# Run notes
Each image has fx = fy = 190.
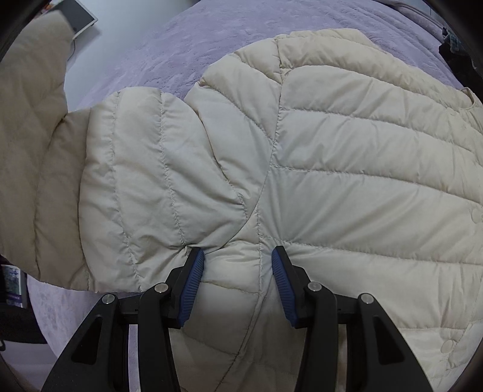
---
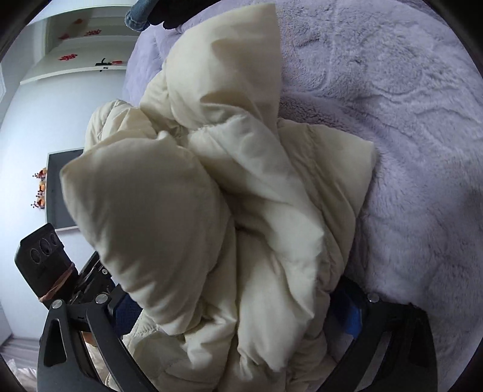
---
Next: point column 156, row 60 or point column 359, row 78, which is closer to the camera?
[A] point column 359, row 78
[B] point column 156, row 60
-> A
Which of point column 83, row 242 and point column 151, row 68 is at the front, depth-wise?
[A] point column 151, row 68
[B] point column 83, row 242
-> A
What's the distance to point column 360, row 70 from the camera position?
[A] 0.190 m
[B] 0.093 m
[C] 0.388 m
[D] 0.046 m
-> D
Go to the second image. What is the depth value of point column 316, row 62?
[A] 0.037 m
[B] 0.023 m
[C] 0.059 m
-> C
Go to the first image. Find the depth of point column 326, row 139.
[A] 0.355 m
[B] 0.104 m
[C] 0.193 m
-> B
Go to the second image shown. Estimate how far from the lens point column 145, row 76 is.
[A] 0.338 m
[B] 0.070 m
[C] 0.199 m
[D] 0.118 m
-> A
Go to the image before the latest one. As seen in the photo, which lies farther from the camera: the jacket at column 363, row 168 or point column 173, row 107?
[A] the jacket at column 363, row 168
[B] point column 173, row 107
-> B
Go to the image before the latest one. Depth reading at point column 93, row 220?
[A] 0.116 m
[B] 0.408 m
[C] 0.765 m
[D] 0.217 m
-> A
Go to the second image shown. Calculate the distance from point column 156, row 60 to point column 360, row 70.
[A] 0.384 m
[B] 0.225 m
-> A
